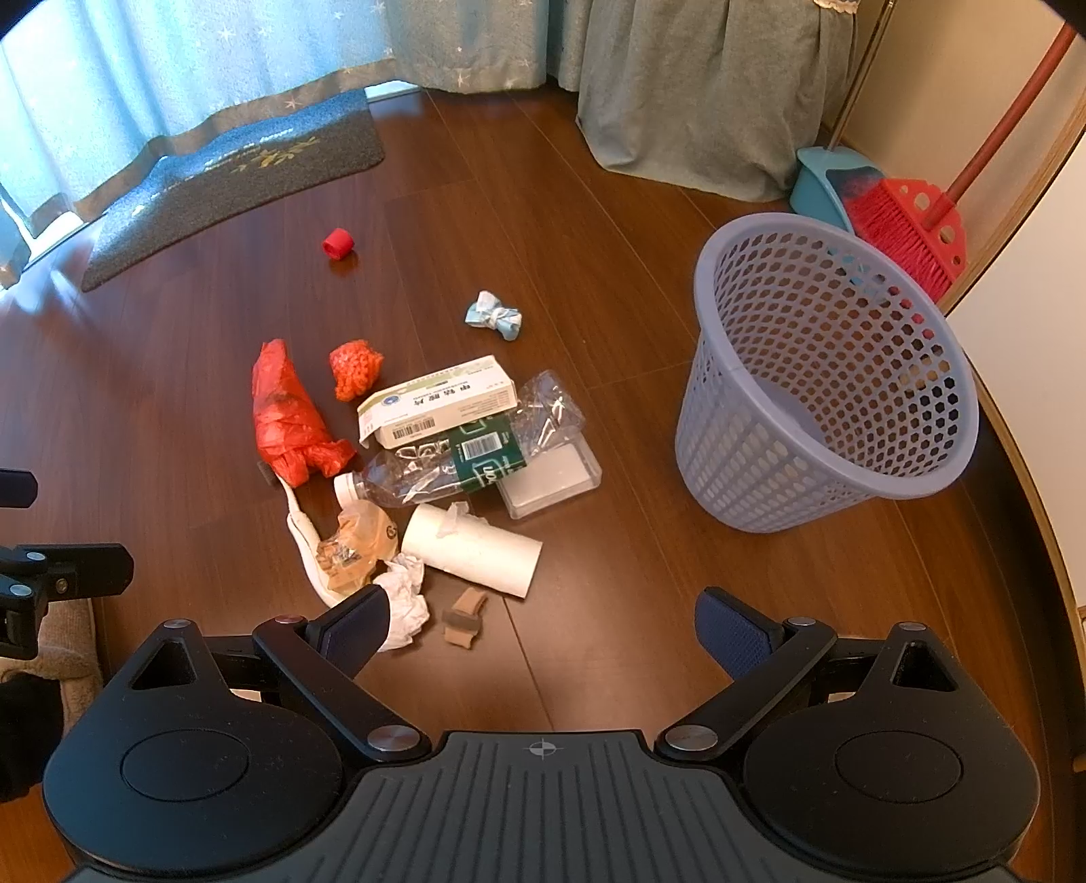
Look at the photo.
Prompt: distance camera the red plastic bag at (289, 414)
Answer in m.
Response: From the viewpoint of this photo, the red plastic bag at (289, 414) is 0.413 m away.

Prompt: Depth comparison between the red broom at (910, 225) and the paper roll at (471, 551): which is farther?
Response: Measured from the camera, the farther of the red broom at (910, 225) and the paper roll at (471, 551) is the red broom.

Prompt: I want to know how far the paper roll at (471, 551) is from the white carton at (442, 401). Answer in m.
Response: The actual distance between the paper roll at (471, 551) and the white carton at (442, 401) is close to 0.128 m.

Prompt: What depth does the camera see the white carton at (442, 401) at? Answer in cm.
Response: From where the picture was taken, the white carton at (442, 401) is about 43.2 cm away.

